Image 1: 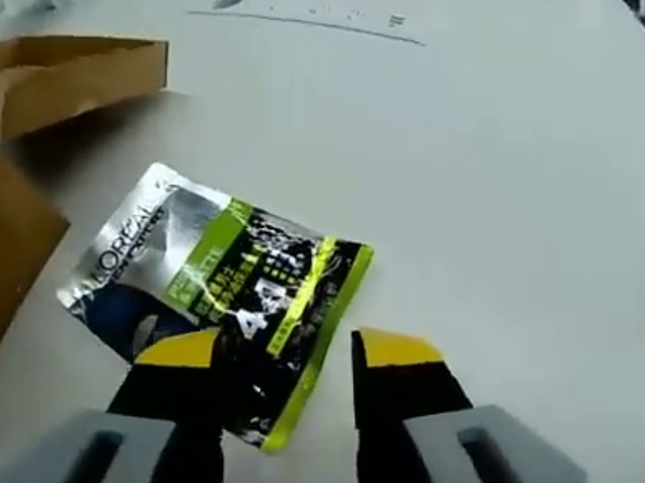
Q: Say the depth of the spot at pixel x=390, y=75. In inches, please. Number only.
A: 10.5
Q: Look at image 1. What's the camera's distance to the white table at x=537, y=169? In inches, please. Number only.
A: 8.6
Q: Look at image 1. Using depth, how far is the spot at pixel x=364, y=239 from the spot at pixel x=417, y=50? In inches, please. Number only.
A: 8.0
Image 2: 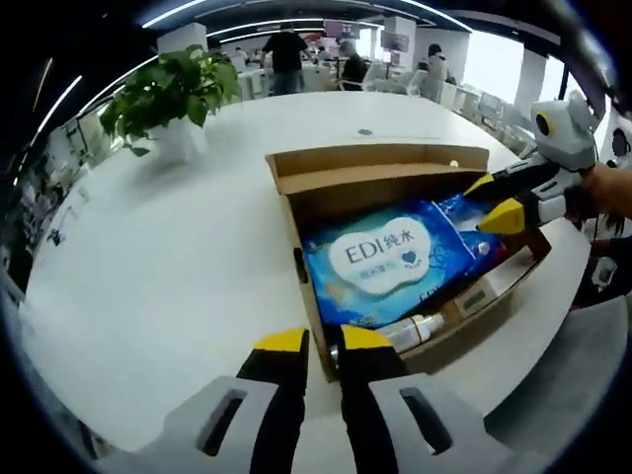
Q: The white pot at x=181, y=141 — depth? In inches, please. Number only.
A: 14.8
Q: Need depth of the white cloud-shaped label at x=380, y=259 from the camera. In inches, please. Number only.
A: 7.8
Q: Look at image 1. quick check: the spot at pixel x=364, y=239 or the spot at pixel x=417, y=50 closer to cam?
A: spot at pixel x=364, y=239
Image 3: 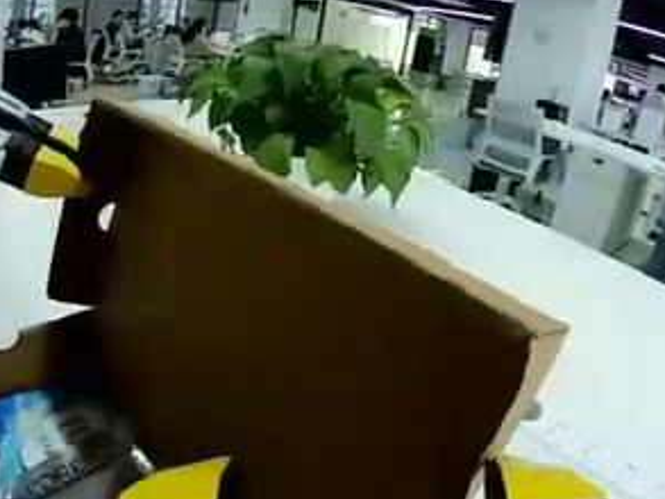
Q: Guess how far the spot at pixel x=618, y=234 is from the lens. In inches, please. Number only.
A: 113.1
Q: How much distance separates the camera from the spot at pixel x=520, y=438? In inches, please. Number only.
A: 15.5
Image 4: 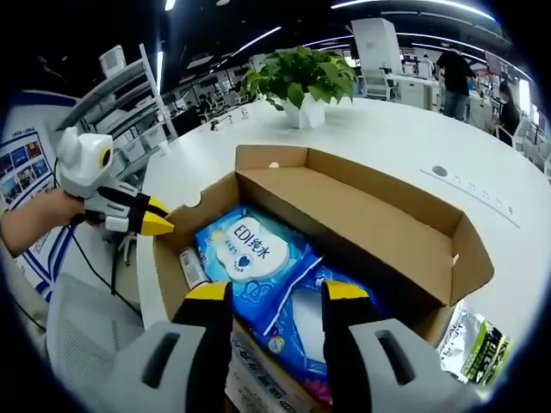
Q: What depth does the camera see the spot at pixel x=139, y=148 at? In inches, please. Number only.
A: 66.9
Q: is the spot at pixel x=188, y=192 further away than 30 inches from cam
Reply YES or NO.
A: NO
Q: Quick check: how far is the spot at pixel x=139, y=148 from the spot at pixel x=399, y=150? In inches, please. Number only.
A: 97.3
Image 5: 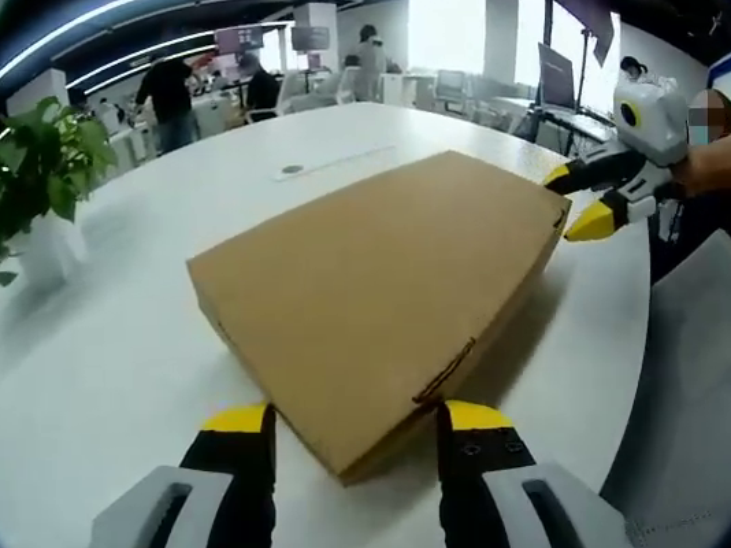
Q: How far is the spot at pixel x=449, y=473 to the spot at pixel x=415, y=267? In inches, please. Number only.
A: 4.1
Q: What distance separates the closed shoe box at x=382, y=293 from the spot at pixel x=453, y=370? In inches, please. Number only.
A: 1.9
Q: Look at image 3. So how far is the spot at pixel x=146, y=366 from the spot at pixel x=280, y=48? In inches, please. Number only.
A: 17.2
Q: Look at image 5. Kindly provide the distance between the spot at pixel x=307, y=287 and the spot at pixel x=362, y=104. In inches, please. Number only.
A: 46.8
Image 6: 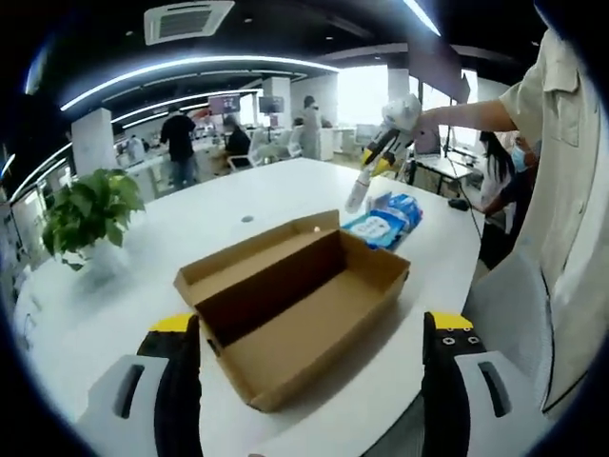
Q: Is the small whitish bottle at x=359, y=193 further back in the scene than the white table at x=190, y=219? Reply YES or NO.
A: NO
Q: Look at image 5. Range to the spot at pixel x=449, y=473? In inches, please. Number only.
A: 2.5
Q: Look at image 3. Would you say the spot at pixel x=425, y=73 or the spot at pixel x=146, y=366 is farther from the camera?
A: spot at pixel x=425, y=73
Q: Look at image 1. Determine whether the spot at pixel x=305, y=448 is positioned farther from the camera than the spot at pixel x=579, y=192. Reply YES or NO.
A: NO
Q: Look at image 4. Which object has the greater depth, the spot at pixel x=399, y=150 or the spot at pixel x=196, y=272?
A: spot at pixel x=399, y=150
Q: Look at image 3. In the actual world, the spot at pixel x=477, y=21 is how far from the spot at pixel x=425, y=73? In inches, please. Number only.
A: 40.0
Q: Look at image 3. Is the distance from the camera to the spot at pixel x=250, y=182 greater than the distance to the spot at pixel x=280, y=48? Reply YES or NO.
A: NO
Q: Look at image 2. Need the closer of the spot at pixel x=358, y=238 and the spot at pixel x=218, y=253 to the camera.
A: spot at pixel x=358, y=238
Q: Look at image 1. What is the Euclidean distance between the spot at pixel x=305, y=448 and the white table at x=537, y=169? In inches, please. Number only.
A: 9.1
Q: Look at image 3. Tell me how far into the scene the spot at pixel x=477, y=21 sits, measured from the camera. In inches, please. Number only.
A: 216.1
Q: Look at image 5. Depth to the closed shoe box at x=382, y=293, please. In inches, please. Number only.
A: 5.4
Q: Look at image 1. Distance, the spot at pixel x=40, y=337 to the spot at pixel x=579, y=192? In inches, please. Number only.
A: 15.1
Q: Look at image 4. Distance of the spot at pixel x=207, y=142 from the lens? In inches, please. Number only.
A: 32.7
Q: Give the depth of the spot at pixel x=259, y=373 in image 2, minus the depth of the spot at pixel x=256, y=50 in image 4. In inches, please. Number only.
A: -185.8
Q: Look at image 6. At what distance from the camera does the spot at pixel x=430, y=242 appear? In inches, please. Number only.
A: 18.7
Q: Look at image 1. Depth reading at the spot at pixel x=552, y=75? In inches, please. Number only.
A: 10.7
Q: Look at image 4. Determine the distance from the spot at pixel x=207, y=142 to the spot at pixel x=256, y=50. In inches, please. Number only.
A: 258.0
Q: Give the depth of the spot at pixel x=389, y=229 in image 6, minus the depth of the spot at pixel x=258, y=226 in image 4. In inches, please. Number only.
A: 9.3
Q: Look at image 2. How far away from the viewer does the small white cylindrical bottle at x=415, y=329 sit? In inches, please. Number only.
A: 6.2
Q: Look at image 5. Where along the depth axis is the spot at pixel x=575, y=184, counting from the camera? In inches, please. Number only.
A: 9.0
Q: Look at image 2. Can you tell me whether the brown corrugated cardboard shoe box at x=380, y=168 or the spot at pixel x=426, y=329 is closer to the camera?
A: spot at pixel x=426, y=329
